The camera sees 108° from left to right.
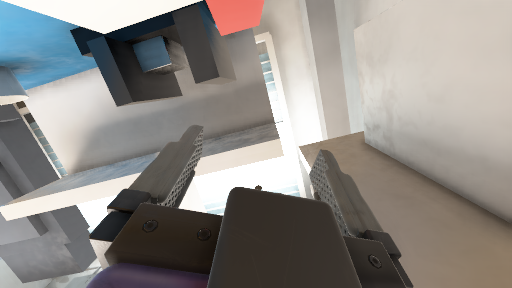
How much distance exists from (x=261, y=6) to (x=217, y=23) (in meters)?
0.04

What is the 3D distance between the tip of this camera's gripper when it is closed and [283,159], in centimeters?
227.8

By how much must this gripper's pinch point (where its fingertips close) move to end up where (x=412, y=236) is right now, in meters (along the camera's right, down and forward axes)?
(0.199, 0.113, 0.085)

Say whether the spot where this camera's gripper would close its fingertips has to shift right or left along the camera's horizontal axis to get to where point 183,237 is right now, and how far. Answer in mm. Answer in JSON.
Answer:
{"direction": "left", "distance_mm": 27}

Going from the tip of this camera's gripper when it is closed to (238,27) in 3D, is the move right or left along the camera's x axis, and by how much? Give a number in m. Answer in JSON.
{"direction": "left", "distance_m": 0.020}

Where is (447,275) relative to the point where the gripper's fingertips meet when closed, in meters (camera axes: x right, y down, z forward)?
(0.194, 0.129, 0.036)

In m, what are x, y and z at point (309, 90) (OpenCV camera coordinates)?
(0.633, -0.633, 2.228)

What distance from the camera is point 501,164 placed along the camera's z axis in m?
0.22

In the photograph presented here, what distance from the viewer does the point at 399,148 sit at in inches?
15.75

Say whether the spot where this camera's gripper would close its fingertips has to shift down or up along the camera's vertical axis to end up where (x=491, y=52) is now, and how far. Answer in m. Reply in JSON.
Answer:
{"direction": "up", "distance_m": 0.106}

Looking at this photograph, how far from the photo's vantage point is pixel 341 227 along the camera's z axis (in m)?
0.10

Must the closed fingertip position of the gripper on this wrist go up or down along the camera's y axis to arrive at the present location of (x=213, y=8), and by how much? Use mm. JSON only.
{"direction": "up", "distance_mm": 100}

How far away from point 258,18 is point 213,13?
0.05 m

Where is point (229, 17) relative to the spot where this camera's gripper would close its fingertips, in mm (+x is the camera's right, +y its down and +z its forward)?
(-24, -109, -6)

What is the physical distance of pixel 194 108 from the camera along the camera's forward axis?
558 millimetres

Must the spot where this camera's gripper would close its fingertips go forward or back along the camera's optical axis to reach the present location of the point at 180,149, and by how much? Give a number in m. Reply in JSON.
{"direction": "back", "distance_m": 0.043}

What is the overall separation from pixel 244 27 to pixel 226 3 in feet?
0.20

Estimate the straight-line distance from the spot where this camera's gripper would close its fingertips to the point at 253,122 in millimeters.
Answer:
412

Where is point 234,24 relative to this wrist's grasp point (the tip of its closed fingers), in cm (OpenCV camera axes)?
(-2.3, -11.5, 1.2)

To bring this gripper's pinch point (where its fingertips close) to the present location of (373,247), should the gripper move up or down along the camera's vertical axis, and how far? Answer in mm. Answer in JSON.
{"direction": "down", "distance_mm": 33}
